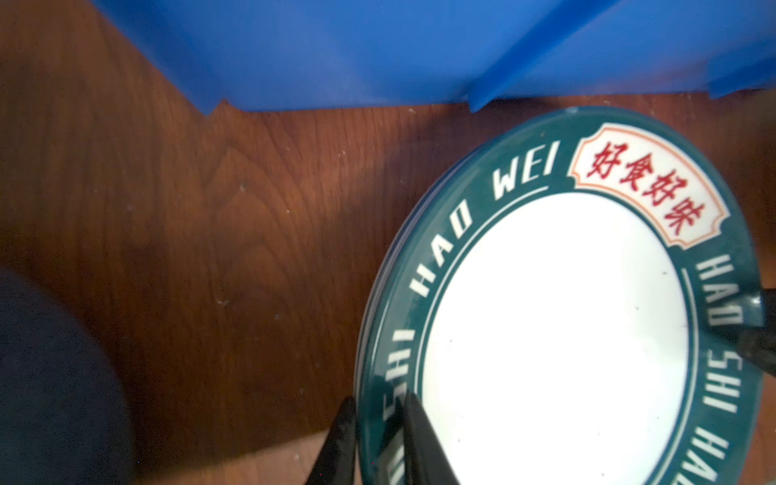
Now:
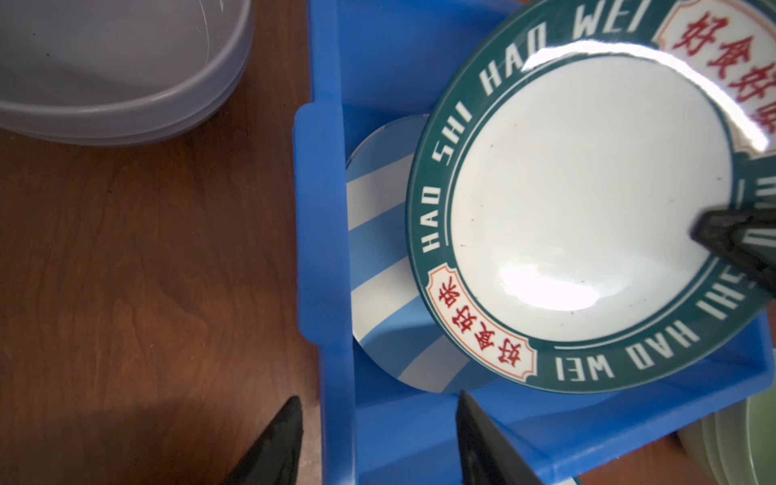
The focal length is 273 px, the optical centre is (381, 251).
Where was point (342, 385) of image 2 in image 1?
moved
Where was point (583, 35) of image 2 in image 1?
moved
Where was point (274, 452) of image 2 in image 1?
on the gripper
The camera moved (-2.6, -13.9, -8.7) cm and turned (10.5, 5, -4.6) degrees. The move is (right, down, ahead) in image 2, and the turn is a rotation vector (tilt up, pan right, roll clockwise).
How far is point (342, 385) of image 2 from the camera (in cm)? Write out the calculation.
Match in image 1: it moved, so can't triangulate
Estimated depth ≈ 10.3 cm
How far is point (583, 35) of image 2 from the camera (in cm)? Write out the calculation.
Match in image 1: it moved, so can't triangulate
Estimated depth ≈ 12.4 cm
